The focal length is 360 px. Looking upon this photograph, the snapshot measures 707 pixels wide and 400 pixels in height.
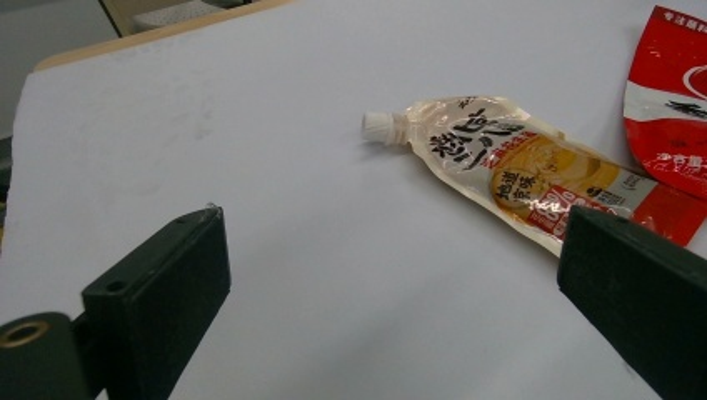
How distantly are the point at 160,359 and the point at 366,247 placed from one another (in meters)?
0.124

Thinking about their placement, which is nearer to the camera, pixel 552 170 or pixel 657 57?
pixel 552 170

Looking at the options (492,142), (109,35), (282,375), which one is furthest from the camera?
(109,35)

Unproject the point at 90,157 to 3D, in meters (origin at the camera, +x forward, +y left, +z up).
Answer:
(0.243, 0.177, 0.028)

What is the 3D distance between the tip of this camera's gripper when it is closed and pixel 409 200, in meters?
0.090

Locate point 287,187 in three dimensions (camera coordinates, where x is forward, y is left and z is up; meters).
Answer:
(0.213, 0.038, 0.007)

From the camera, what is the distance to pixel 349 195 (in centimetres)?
20.5

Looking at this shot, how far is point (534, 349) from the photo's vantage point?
14.4 cm

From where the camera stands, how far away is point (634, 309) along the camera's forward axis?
7.2cm

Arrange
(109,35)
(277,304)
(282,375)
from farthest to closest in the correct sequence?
(109,35)
(277,304)
(282,375)

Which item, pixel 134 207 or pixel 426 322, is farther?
pixel 134 207

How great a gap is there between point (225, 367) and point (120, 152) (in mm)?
176

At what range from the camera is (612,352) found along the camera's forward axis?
0.463 feet

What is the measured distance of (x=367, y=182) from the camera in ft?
0.692

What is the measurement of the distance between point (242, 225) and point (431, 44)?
0.236 metres

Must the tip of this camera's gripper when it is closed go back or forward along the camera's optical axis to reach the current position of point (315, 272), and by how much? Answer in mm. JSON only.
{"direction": "forward", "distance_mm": 61}

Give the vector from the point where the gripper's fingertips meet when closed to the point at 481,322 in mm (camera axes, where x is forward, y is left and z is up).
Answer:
(40, -44, -46)

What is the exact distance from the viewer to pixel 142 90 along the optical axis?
11.70 inches

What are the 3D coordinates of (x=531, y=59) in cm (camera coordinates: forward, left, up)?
(29.2, -14.5, 11.4)

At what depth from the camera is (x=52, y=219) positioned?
208mm

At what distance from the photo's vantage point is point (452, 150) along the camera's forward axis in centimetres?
21.1

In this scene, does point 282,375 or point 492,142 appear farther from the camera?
point 492,142

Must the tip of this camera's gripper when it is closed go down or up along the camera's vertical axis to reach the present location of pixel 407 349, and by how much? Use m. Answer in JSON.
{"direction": "down", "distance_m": 0.055}

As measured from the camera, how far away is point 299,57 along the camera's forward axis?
1.044ft

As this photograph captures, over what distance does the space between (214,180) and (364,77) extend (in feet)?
0.475

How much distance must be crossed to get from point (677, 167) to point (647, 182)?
0.069ft

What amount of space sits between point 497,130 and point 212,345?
191 millimetres
